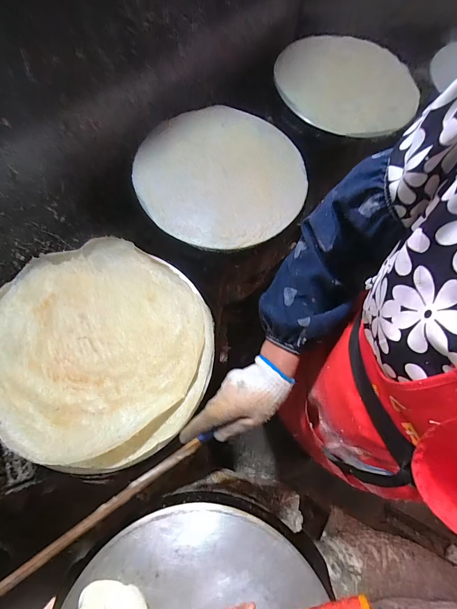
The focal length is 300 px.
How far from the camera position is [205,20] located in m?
0.739

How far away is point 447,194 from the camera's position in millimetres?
211

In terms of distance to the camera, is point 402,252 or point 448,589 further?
point 448,589

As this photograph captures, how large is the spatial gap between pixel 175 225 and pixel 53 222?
1.490ft

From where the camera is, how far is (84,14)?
545 mm

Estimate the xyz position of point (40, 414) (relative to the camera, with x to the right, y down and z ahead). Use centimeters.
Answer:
(-30.3, 17.7, 46.5)

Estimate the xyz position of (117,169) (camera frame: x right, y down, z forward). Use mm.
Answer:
(-328, -398, 858)

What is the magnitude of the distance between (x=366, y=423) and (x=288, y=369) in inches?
4.57

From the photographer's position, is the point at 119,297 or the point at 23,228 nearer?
the point at 119,297

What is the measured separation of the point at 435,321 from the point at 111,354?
0.455 m

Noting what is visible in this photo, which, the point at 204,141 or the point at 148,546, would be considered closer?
the point at 148,546

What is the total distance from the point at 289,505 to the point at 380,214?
2.924 feet

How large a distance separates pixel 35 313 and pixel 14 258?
0.421 meters

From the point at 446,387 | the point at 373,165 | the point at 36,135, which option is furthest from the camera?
the point at 36,135

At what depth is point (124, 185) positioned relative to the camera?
0.903 metres

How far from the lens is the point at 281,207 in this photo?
66.7 cm

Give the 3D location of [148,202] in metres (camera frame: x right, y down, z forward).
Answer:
(-0.174, -0.221, 0.629)

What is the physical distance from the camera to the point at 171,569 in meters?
0.412

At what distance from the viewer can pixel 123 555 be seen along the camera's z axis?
16.48 inches

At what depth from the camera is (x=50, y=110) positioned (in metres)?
0.612

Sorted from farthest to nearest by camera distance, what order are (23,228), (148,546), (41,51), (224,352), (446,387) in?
1. (224,352)
2. (23,228)
3. (41,51)
4. (148,546)
5. (446,387)

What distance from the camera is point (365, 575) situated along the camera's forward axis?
68.3cm

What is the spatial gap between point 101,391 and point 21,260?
597 mm
